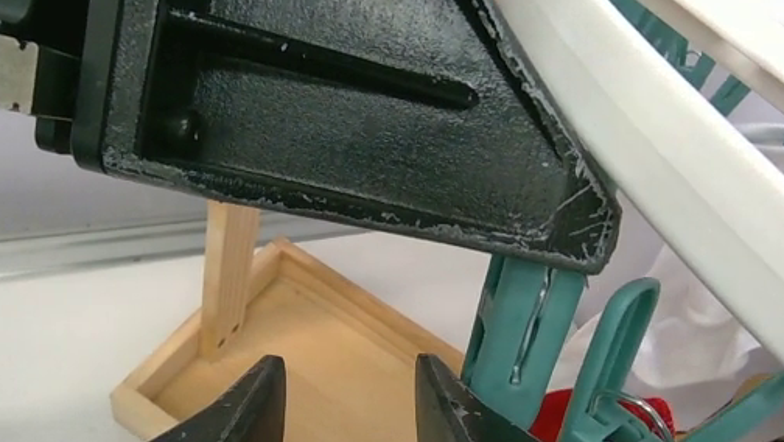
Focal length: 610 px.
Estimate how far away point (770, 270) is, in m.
0.08
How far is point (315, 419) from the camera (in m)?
0.57
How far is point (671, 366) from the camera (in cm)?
53.3
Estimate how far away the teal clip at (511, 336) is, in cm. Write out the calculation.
Physical size ≈ 1.6 cm
Endpoints: (475, 324), (558, 353)
Size in the image = √((558 - 475)² + (353 - 324)²) = 88 px
Distance from the camera = focal length · physical size / size in the image = 610 · 1.6 / 88 = 11.1 cm
